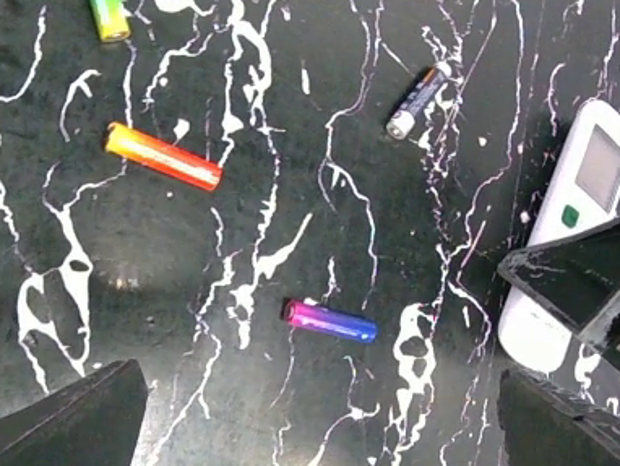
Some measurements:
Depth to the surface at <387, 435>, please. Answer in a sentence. I'd estimate 29.6 cm.
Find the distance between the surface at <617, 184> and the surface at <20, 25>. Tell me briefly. About 30.1 cm.
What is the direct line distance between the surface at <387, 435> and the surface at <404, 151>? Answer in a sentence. It comes to 13.6 cm.
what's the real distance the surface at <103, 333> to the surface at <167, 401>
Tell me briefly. 3.8 cm
